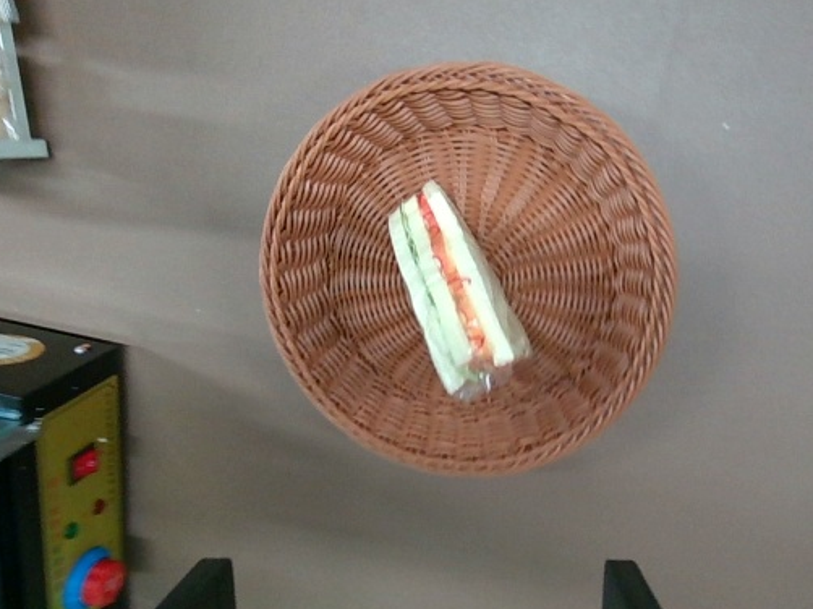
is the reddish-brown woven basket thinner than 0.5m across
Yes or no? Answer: yes
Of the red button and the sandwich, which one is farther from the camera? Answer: the red button
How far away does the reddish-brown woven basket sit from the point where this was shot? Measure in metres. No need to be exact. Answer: 0.46m
